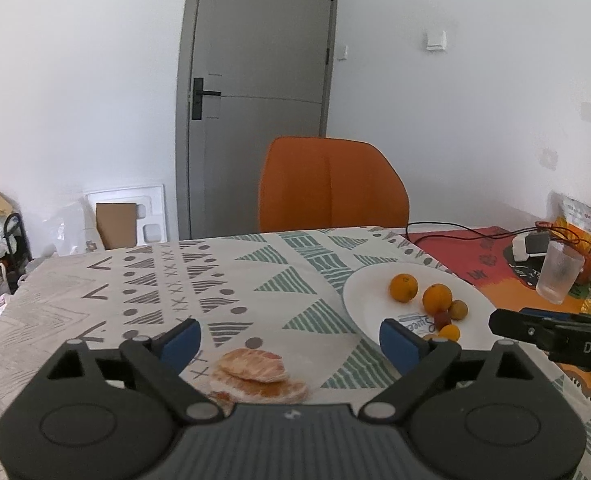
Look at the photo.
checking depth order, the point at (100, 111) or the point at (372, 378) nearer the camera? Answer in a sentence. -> Between the point at (100, 111) and the point at (372, 378), the one closer to the camera is the point at (372, 378).
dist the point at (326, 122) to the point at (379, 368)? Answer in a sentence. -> The 3D distance between the point at (326, 122) and the point at (379, 368) comes to 1.71 metres.
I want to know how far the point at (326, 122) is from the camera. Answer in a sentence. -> The point at (326, 122) has a depth from the camera of 1.76 metres.
